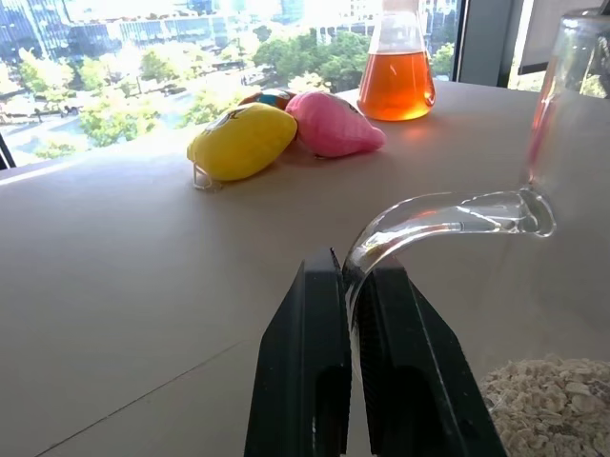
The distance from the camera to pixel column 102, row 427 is 5.7 in.
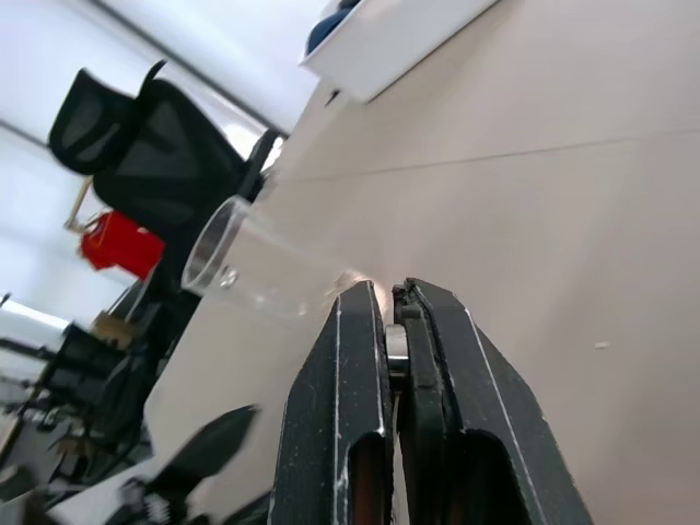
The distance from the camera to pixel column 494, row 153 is 10.2 in.
